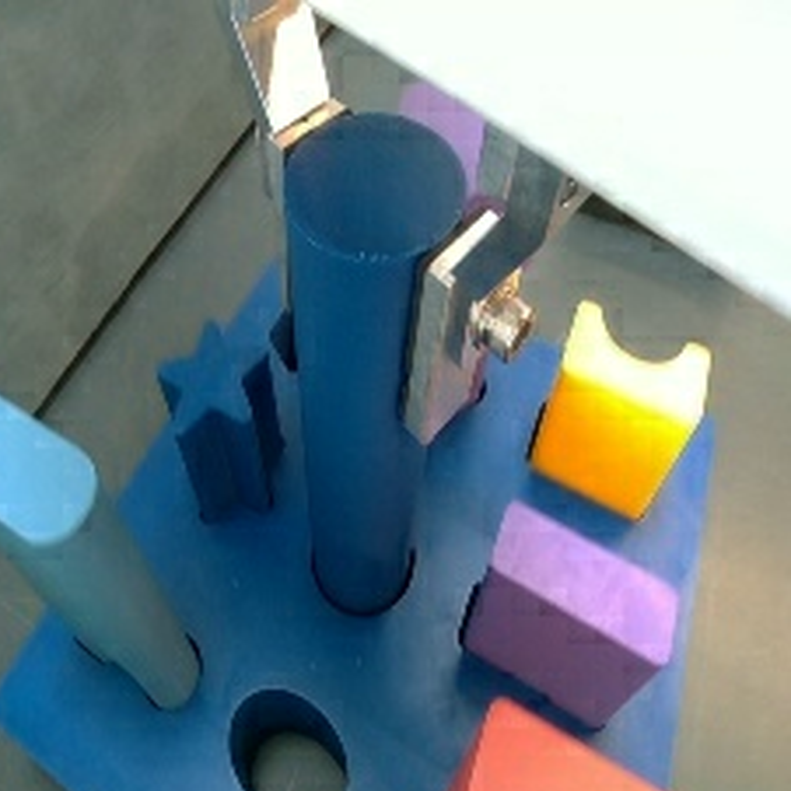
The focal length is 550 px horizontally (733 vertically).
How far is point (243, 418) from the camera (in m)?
0.198
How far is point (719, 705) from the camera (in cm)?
24.2
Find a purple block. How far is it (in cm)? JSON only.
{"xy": [568, 617], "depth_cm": 16.1}
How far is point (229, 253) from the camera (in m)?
0.390
